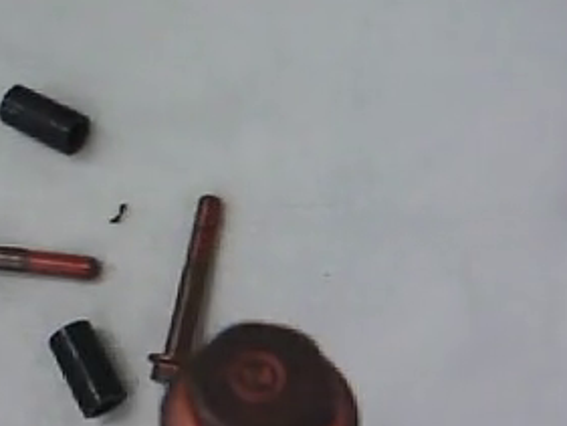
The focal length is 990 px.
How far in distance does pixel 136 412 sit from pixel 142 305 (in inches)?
1.60

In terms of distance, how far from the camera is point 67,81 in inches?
16.17

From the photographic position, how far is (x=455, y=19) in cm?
38.6

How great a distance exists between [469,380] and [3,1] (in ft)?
0.822

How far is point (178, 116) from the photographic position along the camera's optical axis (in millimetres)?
398

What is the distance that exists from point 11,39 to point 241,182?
12.2 centimetres

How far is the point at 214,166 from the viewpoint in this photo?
391mm

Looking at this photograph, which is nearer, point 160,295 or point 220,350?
point 220,350

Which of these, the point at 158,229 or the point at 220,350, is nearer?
the point at 220,350

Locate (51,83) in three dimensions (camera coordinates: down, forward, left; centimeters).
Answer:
(-5.4, 41.2, 9.7)

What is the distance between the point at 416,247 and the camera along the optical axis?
1.213 feet

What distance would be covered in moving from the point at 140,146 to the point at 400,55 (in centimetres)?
11.0

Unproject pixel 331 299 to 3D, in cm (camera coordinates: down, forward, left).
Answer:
(3.3, 37.1, -1.8)

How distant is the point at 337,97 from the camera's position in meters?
0.388

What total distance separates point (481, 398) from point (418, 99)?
114 millimetres

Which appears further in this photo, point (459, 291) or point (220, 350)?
point (459, 291)

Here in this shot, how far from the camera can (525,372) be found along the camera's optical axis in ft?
1.159

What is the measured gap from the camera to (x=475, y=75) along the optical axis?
0.380m

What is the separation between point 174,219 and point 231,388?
0.307m

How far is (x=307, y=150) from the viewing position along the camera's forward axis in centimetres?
38.6

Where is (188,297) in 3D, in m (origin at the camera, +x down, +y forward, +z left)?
(0.032, 0.372, 0.036)
